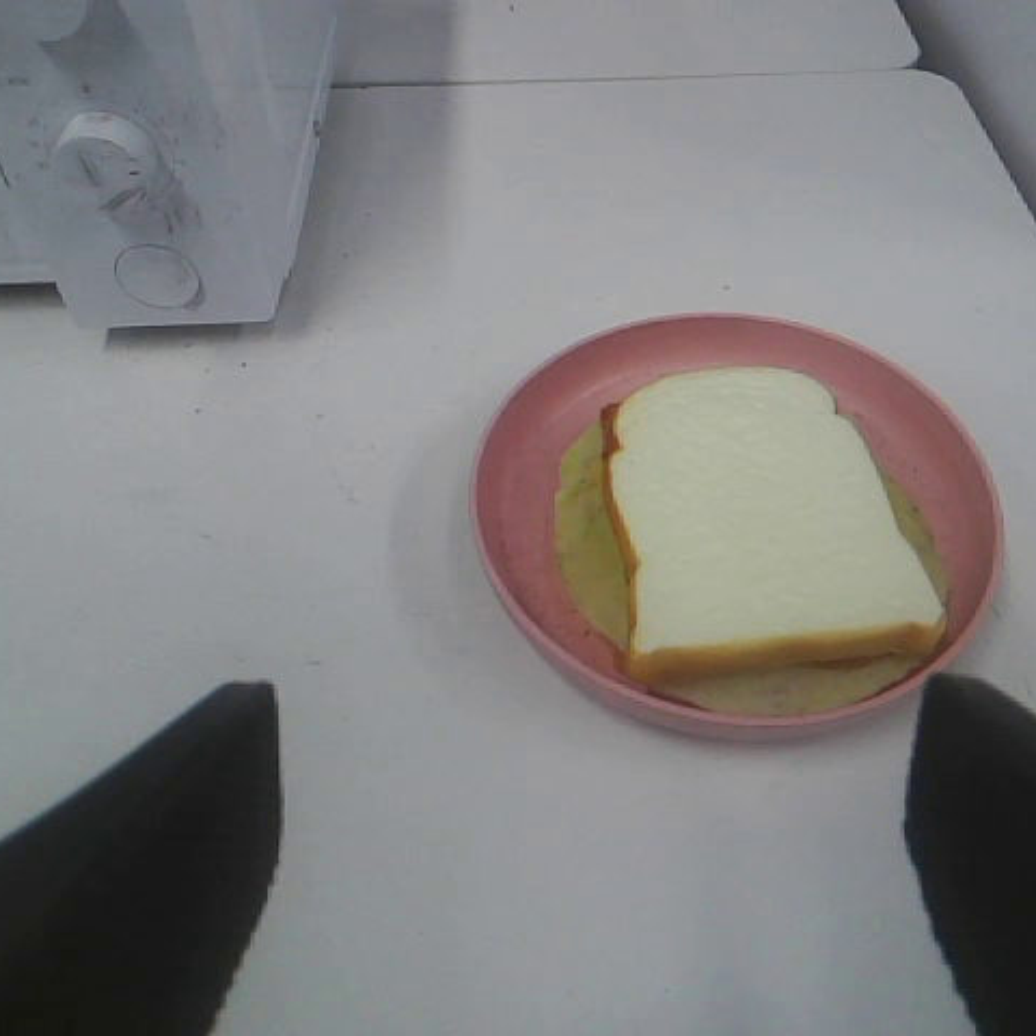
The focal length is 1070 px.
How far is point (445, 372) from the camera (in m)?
0.511
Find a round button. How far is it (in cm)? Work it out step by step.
Position in the image: (156, 275)
Edges: (115, 276), (199, 276)
Span in pixels = 199 - 115 = 84 px
Real span ~ 3.7 cm
Depth = focal length * real span / span in pixels = 1070 * 3.7 / 84 = 47.1 cm
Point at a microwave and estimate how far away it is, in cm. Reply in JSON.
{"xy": [113, 152], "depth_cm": 42.5}
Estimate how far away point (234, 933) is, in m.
0.105
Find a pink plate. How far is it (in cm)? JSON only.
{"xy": [920, 441], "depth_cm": 45.7}
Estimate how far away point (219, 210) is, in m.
0.465
